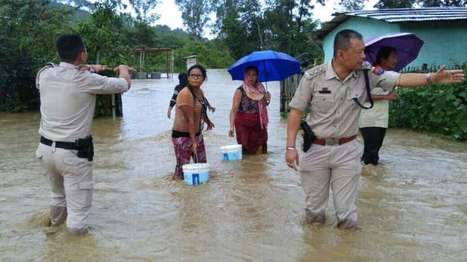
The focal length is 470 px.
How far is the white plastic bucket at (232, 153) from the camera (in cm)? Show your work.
Edge pixels: (220, 152), (242, 152)
Actual span ≈ 35.4 cm
Span in pixels = 242 - 220 = 22 px
Depth = focal length × actual span / span in pixels = 470 × 35.4 / 22 = 756.3 cm
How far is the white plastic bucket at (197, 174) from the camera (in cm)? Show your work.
Edge pixels: (182, 171), (209, 171)
Actual span ≈ 34.8 cm
Span in pixels = 209 - 182 = 27 px
Depth = focal length × actual span / span in pixels = 470 × 34.8 / 27 = 605.8 cm
